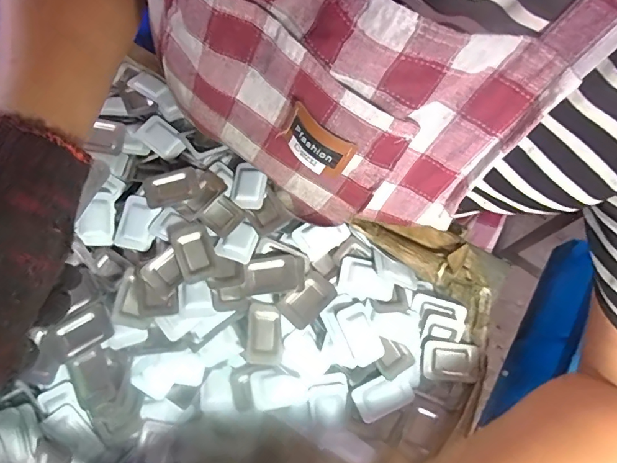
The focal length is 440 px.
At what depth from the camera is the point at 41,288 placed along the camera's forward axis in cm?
23.8

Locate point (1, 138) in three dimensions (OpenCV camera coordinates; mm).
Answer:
(-163, -50, 235)

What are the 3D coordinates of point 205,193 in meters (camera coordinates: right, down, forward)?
(-0.079, -0.029, 0.339)

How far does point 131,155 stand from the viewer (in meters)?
0.365

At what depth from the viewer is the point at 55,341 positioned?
0.296 meters

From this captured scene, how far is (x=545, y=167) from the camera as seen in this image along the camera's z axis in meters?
0.218

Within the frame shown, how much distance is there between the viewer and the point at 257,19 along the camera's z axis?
22.6cm

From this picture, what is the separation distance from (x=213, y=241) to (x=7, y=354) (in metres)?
0.140

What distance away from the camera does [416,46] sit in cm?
19.3

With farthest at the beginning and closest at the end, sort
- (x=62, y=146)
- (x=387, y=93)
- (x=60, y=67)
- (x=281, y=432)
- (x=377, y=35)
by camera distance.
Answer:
1. (x=281, y=432)
2. (x=60, y=67)
3. (x=62, y=146)
4. (x=387, y=93)
5. (x=377, y=35)

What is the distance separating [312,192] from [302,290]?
71 mm

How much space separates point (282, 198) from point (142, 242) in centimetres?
10.7

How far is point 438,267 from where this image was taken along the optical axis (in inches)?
12.35

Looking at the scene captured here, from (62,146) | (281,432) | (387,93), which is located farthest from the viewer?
(281,432)

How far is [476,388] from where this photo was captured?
12.37 inches

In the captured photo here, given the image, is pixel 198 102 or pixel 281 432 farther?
pixel 281 432

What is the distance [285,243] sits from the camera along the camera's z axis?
32.8cm

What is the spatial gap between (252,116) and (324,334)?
0.518 feet

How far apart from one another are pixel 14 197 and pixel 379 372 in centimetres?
24.6

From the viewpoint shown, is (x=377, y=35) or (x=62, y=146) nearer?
(x=377, y=35)

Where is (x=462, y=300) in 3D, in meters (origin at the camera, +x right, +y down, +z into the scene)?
(0.116, 0.052, 0.334)

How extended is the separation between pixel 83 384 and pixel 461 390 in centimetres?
26.1

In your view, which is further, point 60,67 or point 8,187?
point 60,67
